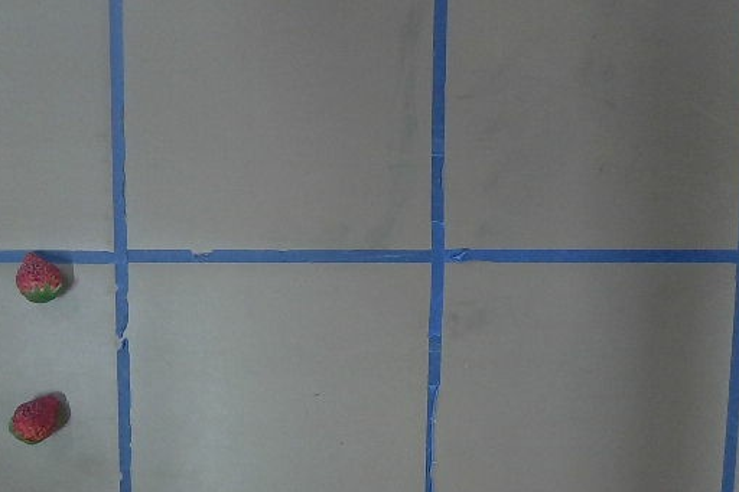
What's the grasp width for the small red strawberry at pixel (x=39, y=280)? I need it in centimeters. -> 3.5cm.
